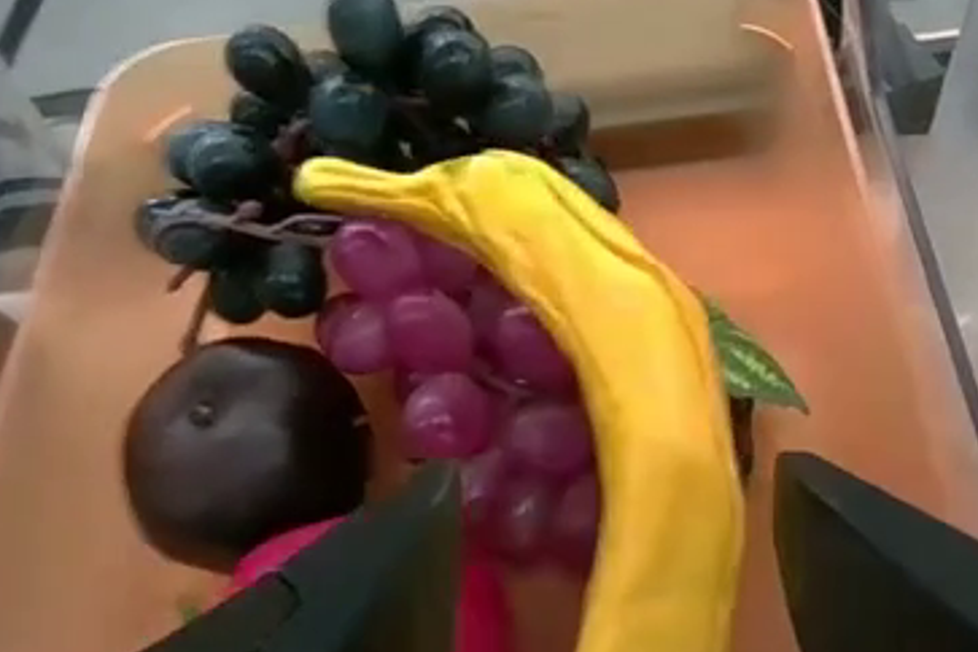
Operator: By how much, and which way, is the orange tray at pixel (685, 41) off to the side of the gripper? Round it.
Robot: Right: 1 inch
Operator: The yellow banana - right of the hand or not? Yes or no?
Robot: No
Operator: Distance from the jaw tips to the orange tray along the approach axis? Round it.
Robot: 6 inches
Operator: How far above or below the gripper's pointing line does the yellow banana sit in the in-hand camera? Round it.
Robot: Up: 1 inch
Operator: Up-down offset from the TCP line to the orange tray, per the wrist camera? Round it.
Robot: Up: 2 inches
